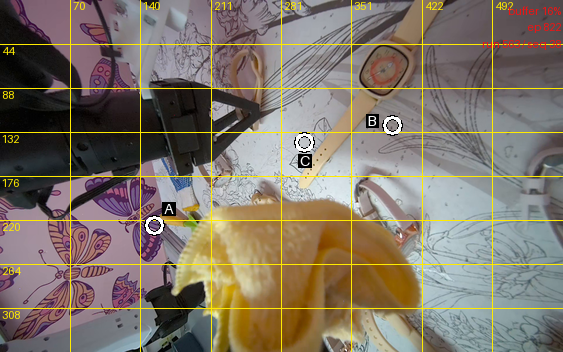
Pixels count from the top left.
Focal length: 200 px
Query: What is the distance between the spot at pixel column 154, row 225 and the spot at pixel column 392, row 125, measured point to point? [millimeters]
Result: Approximately 780 millimeters.
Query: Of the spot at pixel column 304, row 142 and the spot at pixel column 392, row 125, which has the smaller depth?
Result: Looks like the spot at pixel column 392, row 125.
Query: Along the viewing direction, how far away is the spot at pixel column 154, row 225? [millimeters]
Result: The spot at pixel column 154, row 225 sits about 697 millimeters away.
